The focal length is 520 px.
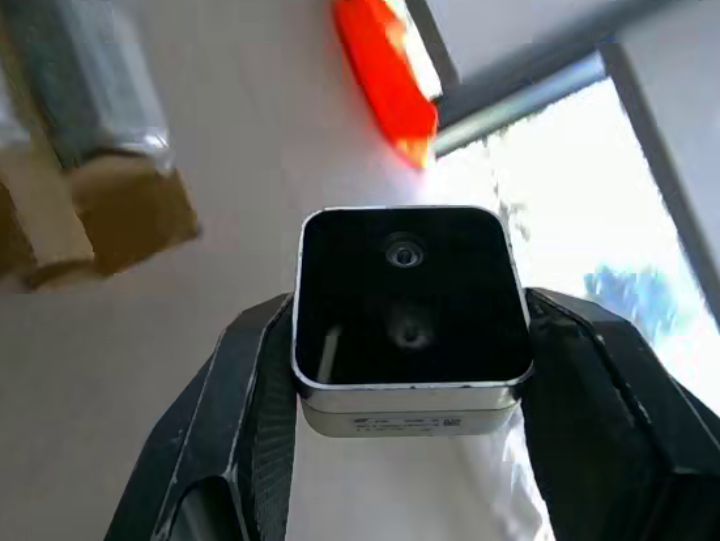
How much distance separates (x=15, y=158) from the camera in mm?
104

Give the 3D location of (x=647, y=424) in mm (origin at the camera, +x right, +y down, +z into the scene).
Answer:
(34, 18, 61)

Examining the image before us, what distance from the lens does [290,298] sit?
10.2 cm

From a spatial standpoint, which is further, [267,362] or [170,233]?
[170,233]

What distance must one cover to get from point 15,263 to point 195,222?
0.048 m

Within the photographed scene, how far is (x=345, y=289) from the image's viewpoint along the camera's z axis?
93mm

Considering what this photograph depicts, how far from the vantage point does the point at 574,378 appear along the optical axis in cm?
7.2

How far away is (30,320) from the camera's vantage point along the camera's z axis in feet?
0.431

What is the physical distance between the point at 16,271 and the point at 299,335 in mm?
65

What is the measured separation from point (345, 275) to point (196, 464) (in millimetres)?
44

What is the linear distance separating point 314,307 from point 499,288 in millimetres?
33

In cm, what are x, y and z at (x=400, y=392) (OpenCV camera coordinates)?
(0.7, 2.0, 8.4)

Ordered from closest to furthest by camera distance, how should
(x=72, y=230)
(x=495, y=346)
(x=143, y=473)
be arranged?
(x=143, y=473), (x=495, y=346), (x=72, y=230)

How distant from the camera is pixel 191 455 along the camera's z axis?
0.198 feet

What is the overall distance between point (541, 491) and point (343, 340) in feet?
0.135

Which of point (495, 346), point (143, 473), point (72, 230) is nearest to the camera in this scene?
point (143, 473)

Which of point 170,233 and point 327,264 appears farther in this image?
point 170,233

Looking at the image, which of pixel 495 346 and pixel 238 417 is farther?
pixel 495 346

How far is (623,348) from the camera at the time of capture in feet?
0.233

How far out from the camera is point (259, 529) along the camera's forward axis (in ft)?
0.214

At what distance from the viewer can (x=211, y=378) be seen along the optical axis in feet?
0.231

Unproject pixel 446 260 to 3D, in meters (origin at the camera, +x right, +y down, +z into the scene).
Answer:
(0.016, -0.002, 0.096)
